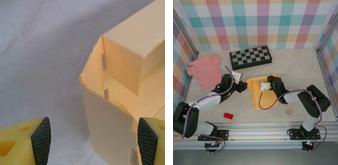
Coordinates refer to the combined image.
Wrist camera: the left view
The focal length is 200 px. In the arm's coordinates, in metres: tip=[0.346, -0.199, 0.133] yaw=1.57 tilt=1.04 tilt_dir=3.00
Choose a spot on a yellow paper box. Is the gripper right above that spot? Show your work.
Yellow paper box: pixel (150, 46)
Going straight down, the gripper lands at: (65, 153)
Error right in the picture ≈ 0.043 m
Error up in the picture ≈ 0.058 m
Picture right, in the arm's axes = (cos(yaw), sin(yaw)) = (cos(1.57), sin(1.57)) = (0.001, 1.000)
Picture up, in the arm's axes = (-sin(yaw), cos(yaw)) = (-1.000, 0.001)
Move = error right × picture right + error up × picture up = 0.043 × (0.001, 1.000) + 0.058 × (-1.000, 0.001) = (-0.058, 0.043) m
New position = tip + move = (0.346, -0.199) + (-0.058, 0.043) = (0.288, -0.156) m
Distance to move = √((-0.058)² + 0.043²) = 0.072 m
Lined up (within 0.02 m)? 0.072 ≥ 0.02, so no
